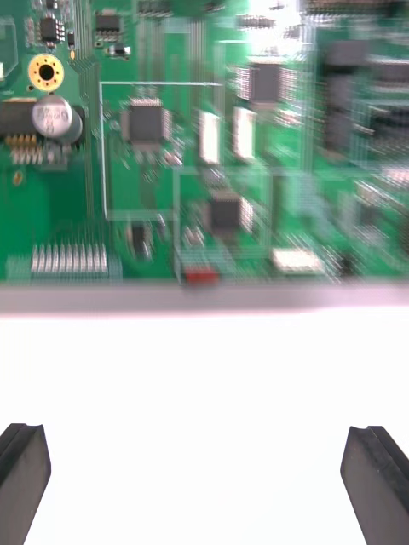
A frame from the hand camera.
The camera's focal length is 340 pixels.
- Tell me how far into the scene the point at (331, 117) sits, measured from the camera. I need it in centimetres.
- It's about 9.7 centimetres away.
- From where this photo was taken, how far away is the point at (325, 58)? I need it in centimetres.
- The depth is 9.4 centimetres.
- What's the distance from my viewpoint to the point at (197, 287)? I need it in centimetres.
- Roughly 10.3 centimetres from the viewpoint.
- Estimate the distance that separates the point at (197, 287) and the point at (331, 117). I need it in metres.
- They're about 0.064 metres apart.
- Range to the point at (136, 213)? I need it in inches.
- 3.9 inches from the camera.
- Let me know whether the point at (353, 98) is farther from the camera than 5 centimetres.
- Yes
